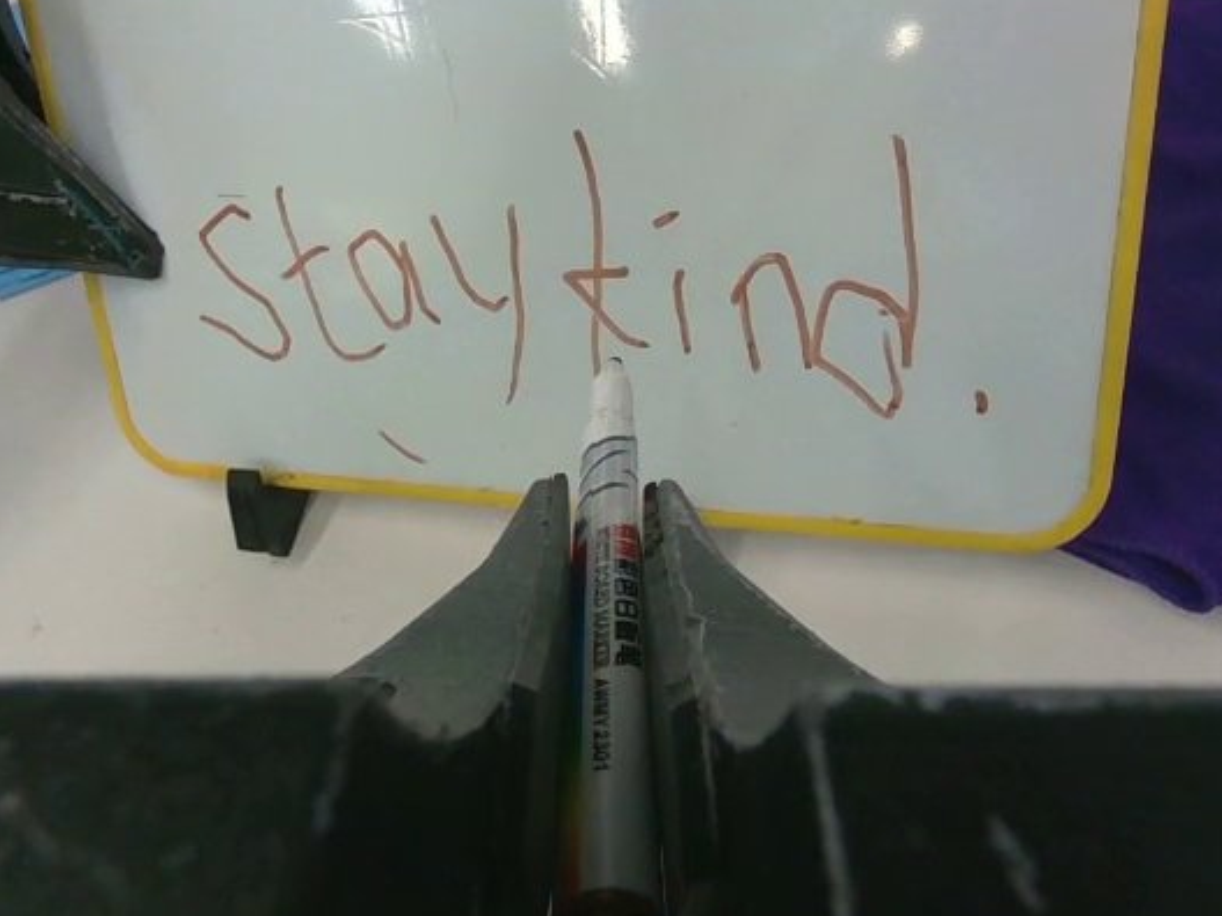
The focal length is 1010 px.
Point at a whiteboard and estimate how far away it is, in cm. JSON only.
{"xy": [541, 98], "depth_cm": 29.2}
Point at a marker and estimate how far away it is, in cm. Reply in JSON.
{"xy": [608, 893], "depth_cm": 8.1}
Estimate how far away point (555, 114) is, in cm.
29.2
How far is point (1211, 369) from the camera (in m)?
0.332
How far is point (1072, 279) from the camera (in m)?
0.261
